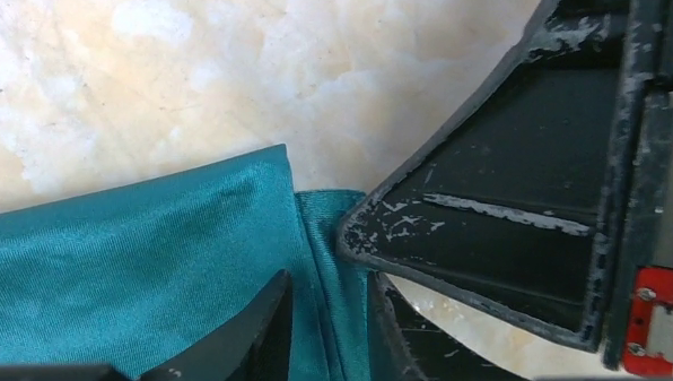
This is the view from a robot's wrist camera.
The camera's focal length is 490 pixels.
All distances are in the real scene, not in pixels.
<question>What is the distance between pixel (464, 176) and pixel (14, 91), measured point to point? A rough figure will do. Answer in a sentence.</question>
<answer>The real-world distance between pixel (464, 176) and pixel (14, 91) is approximately 6 inches.</answer>
<question>In this picture, how far from the camera is pixel (638, 224)? A rough figure will do. Answer in a sentence.</question>
<answer>Pixel (638, 224) sits 3 inches from the camera.</answer>
<question>I need the actual distance from pixel (661, 293) to pixel (164, 79), not the on-screen one. A rough figure will do. Answer in a sentence.</question>
<answer>distance from pixel (661, 293) to pixel (164, 79) is roughly 6 inches</answer>
<question>depth from camera for pixel (164, 79)
A rough figure will do. Answer in a sentence.</question>
<answer>Seen from the camera, pixel (164, 79) lies at a depth of 6 inches.</answer>
<question>Depth estimate for pixel (464, 176), please. A rough figure will do. Answer in a sentence.</question>
<answer>The picture puts pixel (464, 176) at a depth of 5 inches.</answer>
